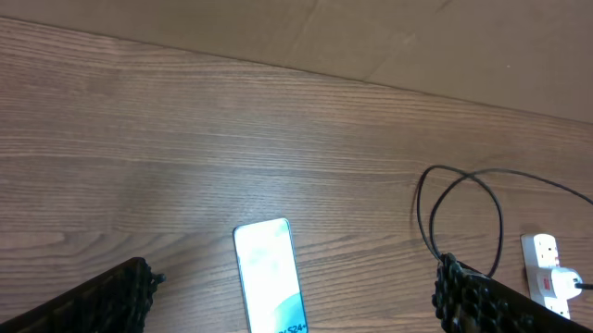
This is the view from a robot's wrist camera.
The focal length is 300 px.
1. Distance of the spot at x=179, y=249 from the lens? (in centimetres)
37.4 cm
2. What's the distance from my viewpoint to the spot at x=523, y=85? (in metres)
0.535 m
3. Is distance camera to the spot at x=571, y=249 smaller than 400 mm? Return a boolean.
false
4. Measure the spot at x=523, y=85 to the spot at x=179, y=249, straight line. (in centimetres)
62.8 cm
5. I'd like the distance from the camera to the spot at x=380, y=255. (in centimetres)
46.3 cm
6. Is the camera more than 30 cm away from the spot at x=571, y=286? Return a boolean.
true
